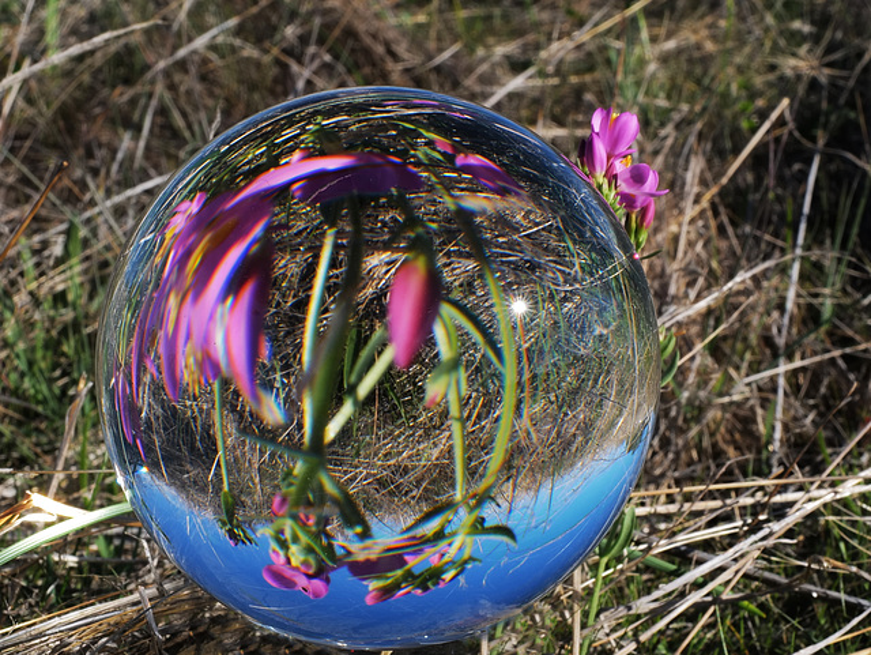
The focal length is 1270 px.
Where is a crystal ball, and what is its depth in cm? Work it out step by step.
Pixel: (380, 369)
Edges: (127, 496), (625, 238)
Span in the image = √((625 − 127)² + (496 − 238)²) = 561 px
True span ≈ 8.0 cm
Distance = focal length × true span / span in the image = 1270 × 8.0 / 561 = 18.1 cm
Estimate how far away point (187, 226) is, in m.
0.19
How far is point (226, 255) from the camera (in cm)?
18.0
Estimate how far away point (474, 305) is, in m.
0.17
